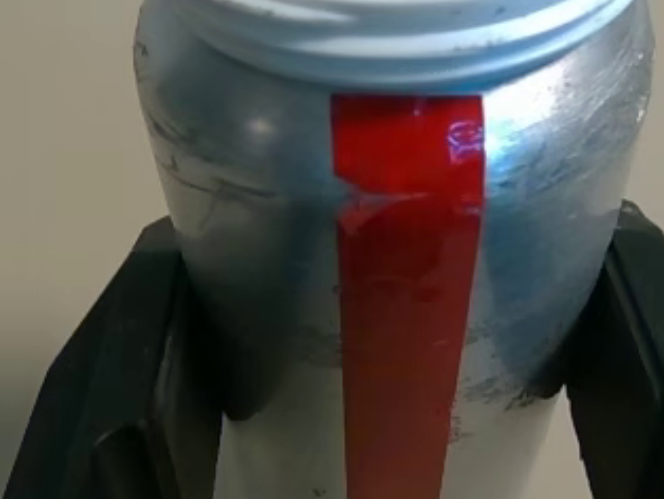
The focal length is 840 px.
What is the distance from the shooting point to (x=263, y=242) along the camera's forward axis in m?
0.080

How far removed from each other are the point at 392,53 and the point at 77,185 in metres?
0.186

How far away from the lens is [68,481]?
7.6 centimetres

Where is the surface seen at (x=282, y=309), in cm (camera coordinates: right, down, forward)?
(-0.5, 0.6, 8.5)

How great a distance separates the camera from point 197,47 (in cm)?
7.4

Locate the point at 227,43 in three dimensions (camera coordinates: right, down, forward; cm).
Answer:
(-0.9, -1.8, 7.1)

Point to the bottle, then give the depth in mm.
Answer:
(394, 182), 72 mm

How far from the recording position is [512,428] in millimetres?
104

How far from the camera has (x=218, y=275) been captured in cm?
8.9

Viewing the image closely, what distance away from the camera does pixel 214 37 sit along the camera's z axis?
0.234ft

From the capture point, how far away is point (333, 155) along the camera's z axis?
7.2 cm

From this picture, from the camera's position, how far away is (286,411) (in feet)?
0.322

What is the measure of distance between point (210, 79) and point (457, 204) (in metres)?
0.025

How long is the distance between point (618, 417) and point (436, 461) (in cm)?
2.2

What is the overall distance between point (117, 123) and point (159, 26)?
18.1 cm
